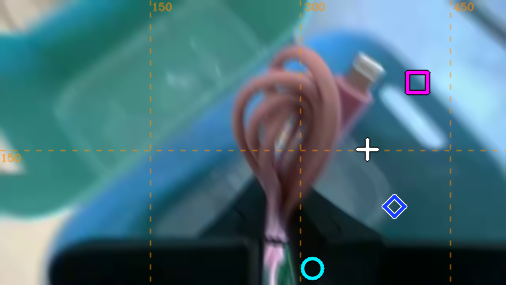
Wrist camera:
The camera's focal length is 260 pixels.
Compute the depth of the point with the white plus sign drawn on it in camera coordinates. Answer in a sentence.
That's 25.6 cm.
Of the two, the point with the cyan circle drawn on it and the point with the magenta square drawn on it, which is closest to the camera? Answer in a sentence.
It looks like the point with the cyan circle drawn on it is nearer.
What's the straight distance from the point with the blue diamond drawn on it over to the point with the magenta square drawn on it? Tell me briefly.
About 13.2 cm.
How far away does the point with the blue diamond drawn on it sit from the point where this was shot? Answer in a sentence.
It's about 24.8 cm away.
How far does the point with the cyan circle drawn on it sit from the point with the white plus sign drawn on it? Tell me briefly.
Around 21.4 cm.
